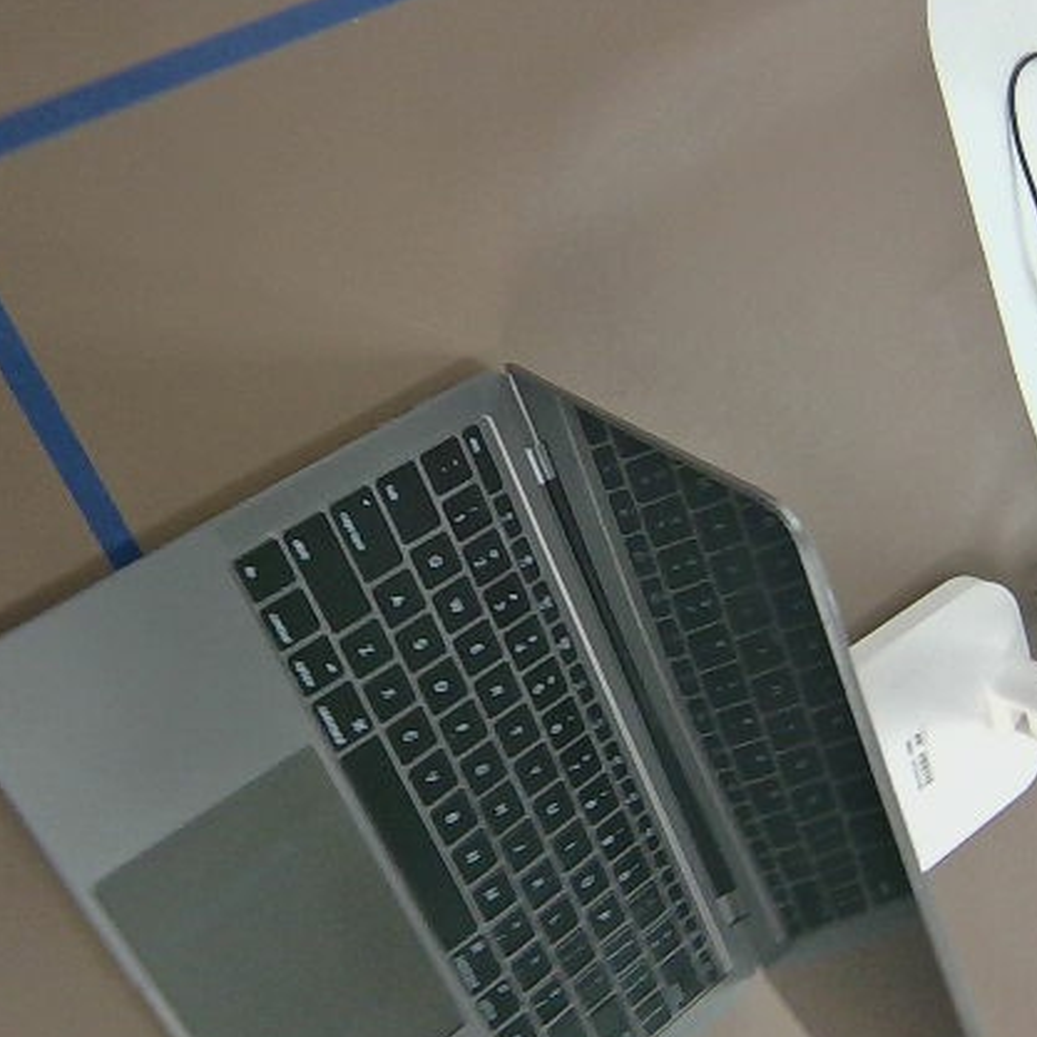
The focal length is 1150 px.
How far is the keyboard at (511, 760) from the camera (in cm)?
45.0
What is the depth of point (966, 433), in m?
0.540
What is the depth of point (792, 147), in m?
0.474
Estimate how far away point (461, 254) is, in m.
0.412
